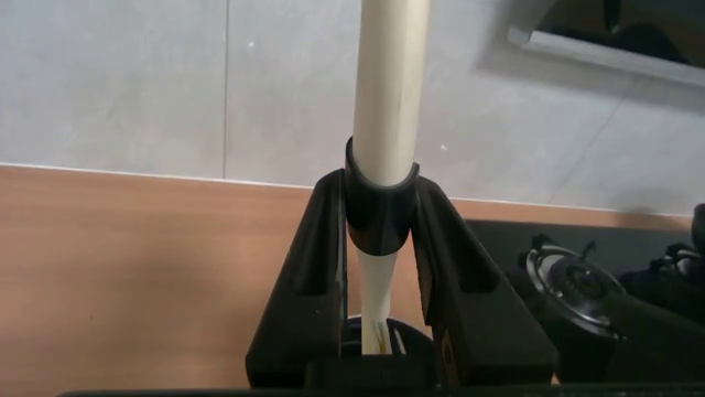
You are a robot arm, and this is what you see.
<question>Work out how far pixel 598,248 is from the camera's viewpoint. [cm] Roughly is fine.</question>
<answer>It's 81 centimeters away.</answer>
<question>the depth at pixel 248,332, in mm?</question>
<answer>Maybe 439 millimeters.</answer>
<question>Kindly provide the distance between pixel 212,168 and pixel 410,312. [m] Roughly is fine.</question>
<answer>It's about 0.43 meters.</answer>
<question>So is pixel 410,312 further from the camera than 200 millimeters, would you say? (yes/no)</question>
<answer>yes</answer>
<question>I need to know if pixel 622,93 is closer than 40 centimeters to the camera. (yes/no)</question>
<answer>no</answer>
